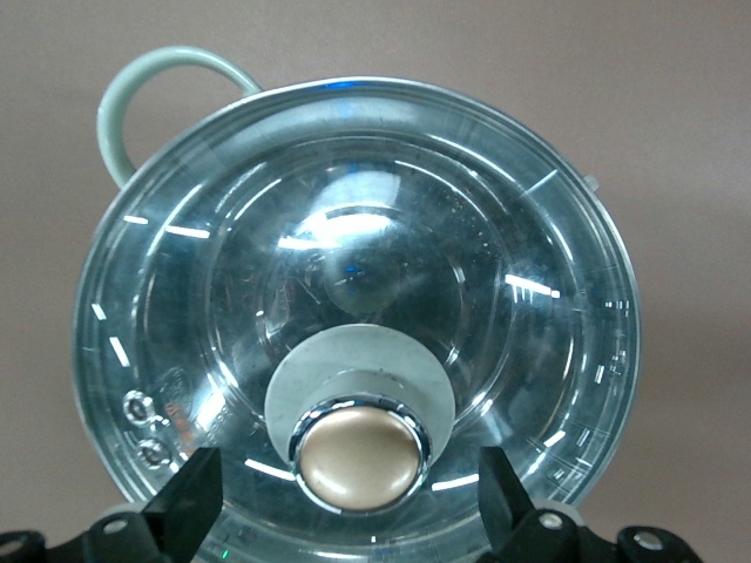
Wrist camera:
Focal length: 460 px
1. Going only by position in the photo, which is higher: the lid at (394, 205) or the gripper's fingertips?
the lid at (394, 205)
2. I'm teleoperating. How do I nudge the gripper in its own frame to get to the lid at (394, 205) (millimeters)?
right by 17, up by 95, forward by 51
